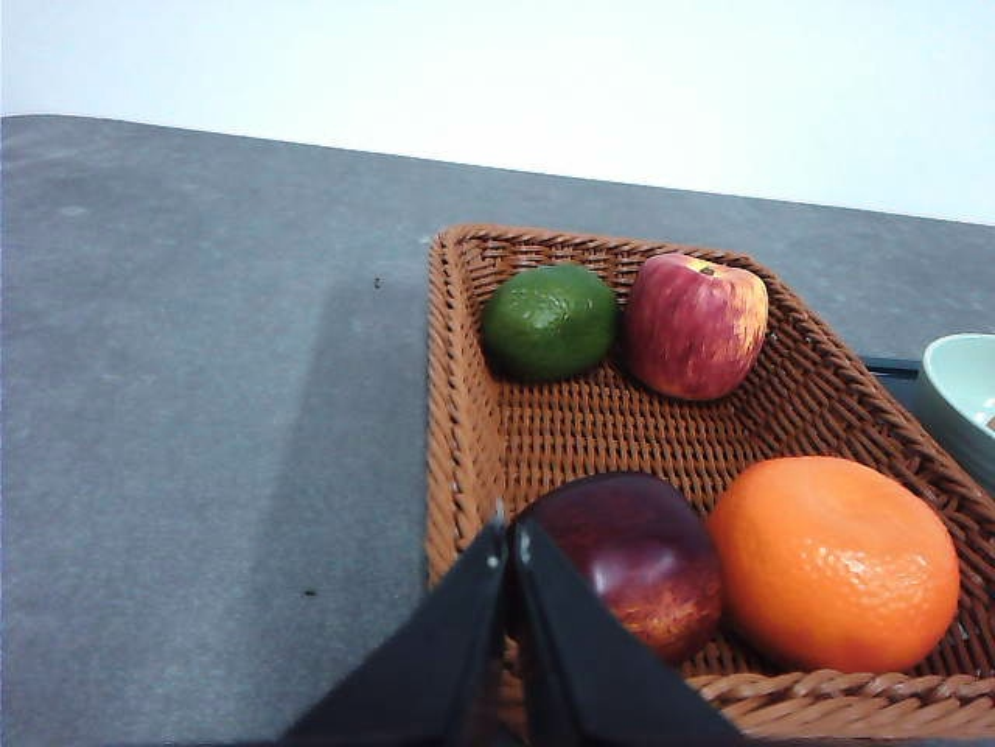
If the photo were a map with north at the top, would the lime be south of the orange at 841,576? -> no
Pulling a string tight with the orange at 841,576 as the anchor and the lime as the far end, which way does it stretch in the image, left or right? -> left
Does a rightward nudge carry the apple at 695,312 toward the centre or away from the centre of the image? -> away from the centre
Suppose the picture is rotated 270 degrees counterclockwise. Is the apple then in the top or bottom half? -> bottom
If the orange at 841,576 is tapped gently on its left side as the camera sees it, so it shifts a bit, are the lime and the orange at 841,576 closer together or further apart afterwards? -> further apart
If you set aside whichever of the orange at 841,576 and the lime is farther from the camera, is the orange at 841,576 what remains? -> yes
